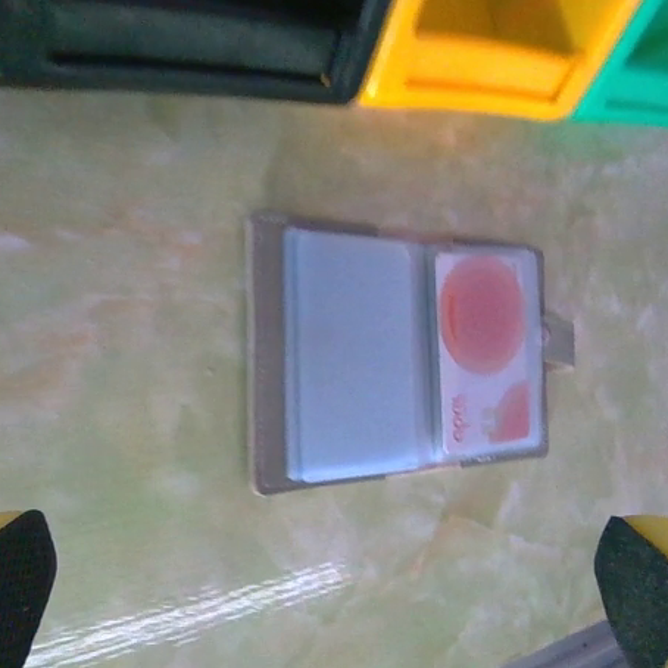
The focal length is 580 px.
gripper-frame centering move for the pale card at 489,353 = Right 2.8 inches and down 2.6 inches.
